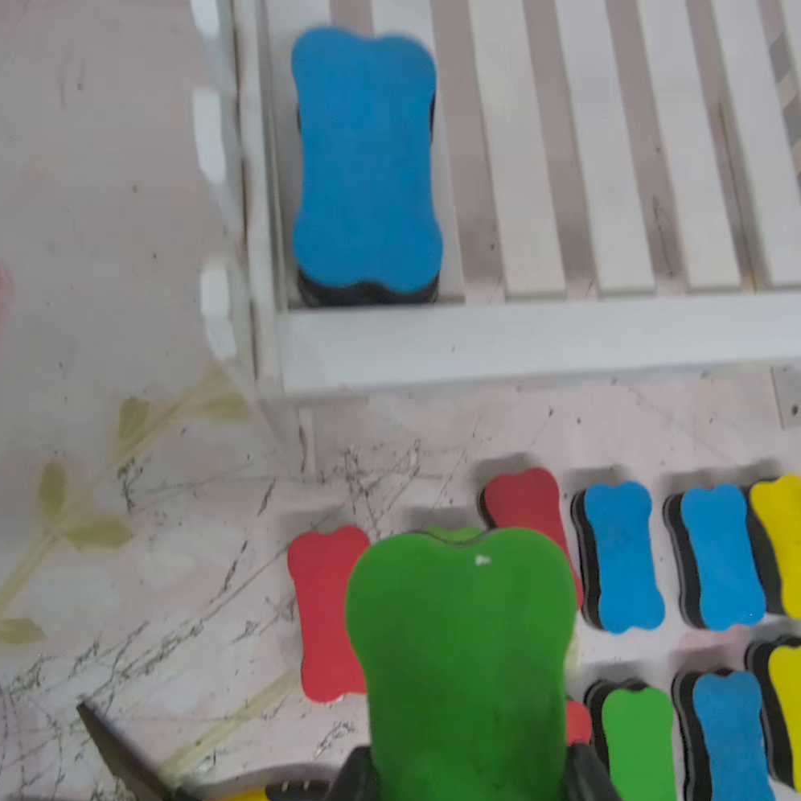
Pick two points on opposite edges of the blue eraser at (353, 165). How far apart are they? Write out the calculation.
Physical size ~ 3.2 cm
Opposite edges: (304, 166), (430, 165)
Size in pixels = sqrt((430 - 304)**2 + (166 - 165)**2) = 126 px
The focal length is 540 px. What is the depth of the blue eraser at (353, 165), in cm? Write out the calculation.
Distance = focal length * physical size / size in pixels = 540 * 3.2 / 126 = 13.7 cm
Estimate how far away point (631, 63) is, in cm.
19.3
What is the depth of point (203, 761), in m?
0.24
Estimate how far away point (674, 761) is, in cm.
28.8
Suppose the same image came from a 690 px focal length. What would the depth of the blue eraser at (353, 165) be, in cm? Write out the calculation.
Distance = focal length * physical size / size in pixels = 690 * 3.2 / 126 = 17.5 cm
